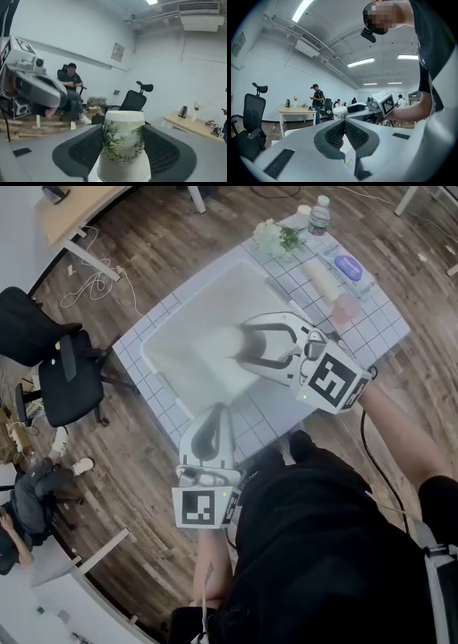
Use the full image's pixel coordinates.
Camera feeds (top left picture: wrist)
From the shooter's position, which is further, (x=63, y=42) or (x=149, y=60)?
(x=149, y=60)

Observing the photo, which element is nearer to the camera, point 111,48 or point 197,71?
point 197,71

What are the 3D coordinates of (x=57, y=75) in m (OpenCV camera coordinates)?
(-1.382, -0.351, 1.984)

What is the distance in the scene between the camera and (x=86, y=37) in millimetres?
2136

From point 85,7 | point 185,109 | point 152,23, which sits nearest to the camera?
point 185,109

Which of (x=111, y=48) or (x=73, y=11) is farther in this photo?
(x=111, y=48)

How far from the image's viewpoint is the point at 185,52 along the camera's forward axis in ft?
5.781

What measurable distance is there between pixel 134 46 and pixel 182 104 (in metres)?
2.735

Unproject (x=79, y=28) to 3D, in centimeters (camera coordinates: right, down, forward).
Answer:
(-94.4, -162.5, 193.2)

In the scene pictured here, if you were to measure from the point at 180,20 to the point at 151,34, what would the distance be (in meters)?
1.128

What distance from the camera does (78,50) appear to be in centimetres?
214.1

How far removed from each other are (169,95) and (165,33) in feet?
6.593

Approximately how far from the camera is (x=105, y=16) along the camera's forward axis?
217.7cm

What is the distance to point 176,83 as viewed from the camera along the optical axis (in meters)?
1.954

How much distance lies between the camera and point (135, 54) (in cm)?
315.9

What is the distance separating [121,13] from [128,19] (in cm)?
35.3

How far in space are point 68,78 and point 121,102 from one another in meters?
2.145

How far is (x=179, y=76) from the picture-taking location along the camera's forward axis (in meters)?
1.913

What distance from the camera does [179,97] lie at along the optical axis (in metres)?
1.892

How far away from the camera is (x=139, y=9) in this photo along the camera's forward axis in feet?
6.233

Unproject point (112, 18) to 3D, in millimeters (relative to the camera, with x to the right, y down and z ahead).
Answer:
(-90, -2320, 2319)

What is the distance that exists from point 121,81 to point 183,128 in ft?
8.831

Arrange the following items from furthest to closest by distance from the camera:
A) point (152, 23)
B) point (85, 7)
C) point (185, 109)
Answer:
point (152, 23) > point (85, 7) > point (185, 109)
